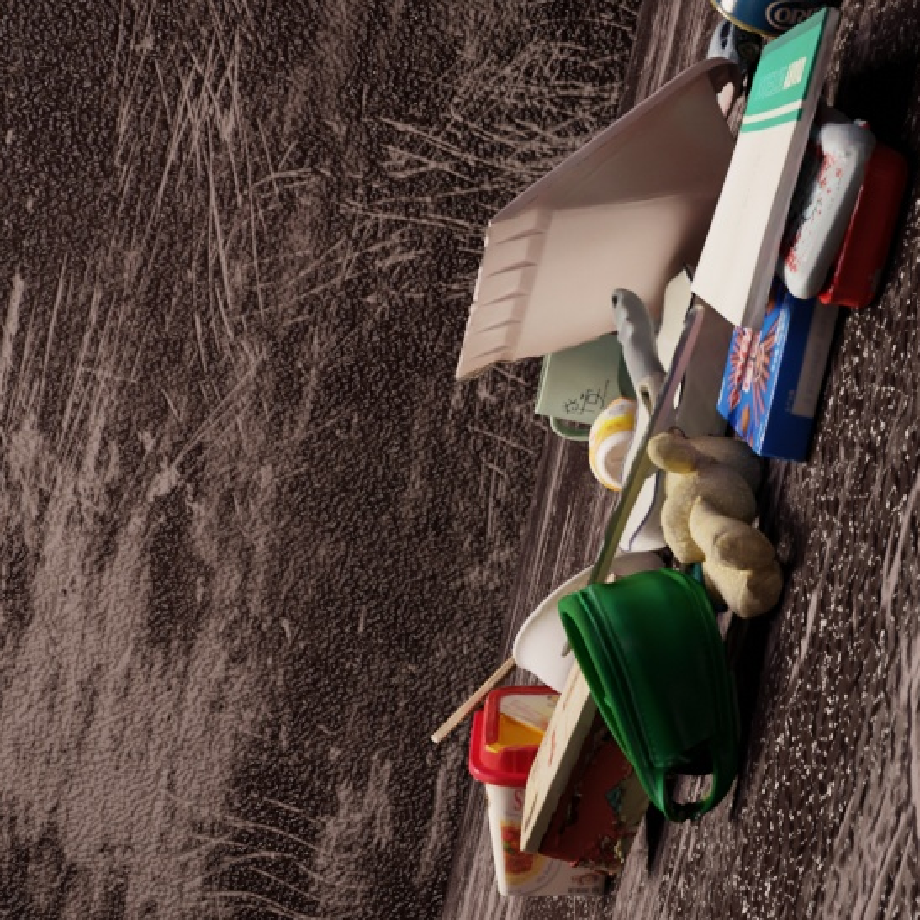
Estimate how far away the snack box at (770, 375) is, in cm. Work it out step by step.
Endpoints: (791, 295), (756, 455)
True size ~ 8.7 cm
Size in pixels = sqrt((791 - 756)**2 + (455 - 295)**2) = 164 px
Focal length ~ 1540 px
Depth = focal length * true size / size in pixels = 1540 * 8.7 / 164 = 81.7 cm
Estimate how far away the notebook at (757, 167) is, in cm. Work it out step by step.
Endpoints: (814, 14), (734, 324)
True size ~ 16.5 cm
Size in pixels = sqrt((814 - 734)**2 + (324 - 14)**2) = 320 px
Depth = focal length * true size / size in pixels = 1540 * 16.5 / 320 = 79.4 cm
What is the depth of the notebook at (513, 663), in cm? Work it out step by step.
Endpoints: (581, 572), (437, 744)
True size ~ 17.4 cm
Size in pixels = sqrt((581 - 437)**2 + (744 - 572)**2) = 224 px
Depth = focal length * true size / size in pixels = 1540 * 17.4 / 224 = 119.6 cm
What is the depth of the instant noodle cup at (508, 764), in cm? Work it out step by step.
Endpoints: (511, 686), (559, 896)
True size ~ 15.4 cm
Size in pixels = sqrt((559 - 511)**2 + (896 - 686)**2) = 215 px
Depth = focal length * true size / size in pixels = 1540 * 15.4 / 215 = 110.3 cm
